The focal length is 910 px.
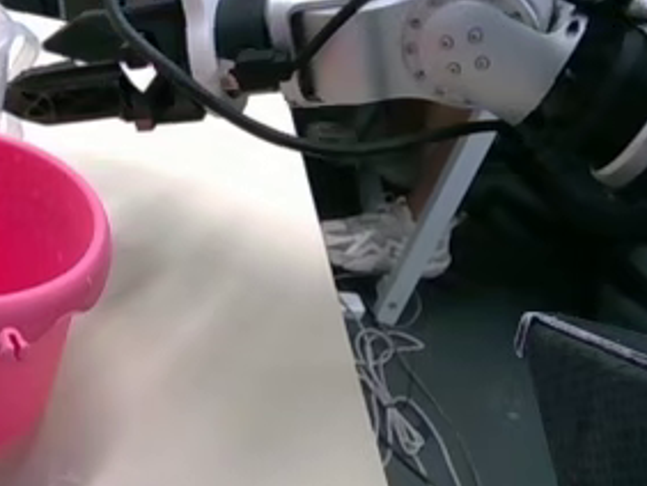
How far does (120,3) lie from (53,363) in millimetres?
160

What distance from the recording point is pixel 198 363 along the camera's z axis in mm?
407

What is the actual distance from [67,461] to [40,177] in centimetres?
11.0

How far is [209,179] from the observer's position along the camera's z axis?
0.54m

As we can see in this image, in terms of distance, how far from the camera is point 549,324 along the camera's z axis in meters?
0.10

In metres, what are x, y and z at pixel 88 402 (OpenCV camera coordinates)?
(-0.098, 0.067, 0.365)

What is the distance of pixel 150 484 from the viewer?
1.125 feet

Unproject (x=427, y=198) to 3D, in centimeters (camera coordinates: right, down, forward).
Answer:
(15.7, -6.6, 142.5)

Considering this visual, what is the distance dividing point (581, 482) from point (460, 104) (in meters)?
0.32

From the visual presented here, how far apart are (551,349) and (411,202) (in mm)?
1406

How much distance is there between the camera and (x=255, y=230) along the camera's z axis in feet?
1.68

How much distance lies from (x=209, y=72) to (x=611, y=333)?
0.31 m

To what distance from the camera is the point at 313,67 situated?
0.38m

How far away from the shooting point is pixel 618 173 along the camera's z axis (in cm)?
39.2

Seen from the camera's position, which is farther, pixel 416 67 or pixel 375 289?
pixel 375 289

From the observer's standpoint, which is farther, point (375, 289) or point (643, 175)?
point (375, 289)

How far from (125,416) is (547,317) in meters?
0.30

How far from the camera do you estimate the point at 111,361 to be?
1.274ft

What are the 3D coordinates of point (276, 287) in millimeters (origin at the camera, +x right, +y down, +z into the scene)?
(-25, 24, 471)

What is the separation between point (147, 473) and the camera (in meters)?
0.35
